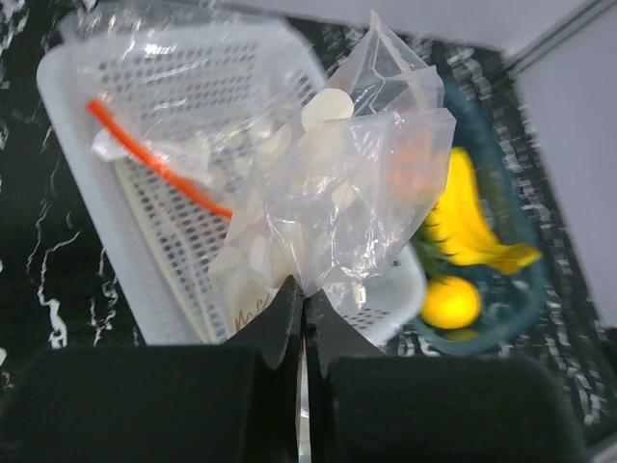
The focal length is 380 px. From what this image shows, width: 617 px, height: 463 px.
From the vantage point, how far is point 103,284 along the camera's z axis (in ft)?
1.21

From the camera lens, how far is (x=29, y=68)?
39.3cm

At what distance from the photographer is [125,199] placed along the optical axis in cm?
37.8

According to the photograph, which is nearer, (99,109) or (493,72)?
(99,109)

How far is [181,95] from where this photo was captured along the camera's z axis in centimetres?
40.8

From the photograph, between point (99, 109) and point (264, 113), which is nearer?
point (99, 109)

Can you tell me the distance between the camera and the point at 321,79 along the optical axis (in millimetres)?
408

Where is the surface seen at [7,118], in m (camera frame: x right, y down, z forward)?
(-0.304, -0.117, 0.373)

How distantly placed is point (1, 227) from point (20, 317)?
87 millimetres

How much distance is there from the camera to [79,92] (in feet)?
1.07

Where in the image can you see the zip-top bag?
[357,183]

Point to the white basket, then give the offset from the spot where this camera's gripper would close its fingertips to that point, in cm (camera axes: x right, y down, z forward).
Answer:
(145, 231), offset (-16.8, -2.2, 23.6)

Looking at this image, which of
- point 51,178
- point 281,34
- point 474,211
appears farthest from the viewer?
point 474,211

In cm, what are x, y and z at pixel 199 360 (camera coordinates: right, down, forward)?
(-1.2, 1.4, 4.1)

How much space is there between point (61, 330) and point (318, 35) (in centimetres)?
51.8

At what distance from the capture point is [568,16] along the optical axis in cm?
70.6

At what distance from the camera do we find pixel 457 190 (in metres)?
0.50

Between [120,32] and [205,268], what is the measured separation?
0.24m

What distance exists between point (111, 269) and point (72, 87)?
171 millimetres
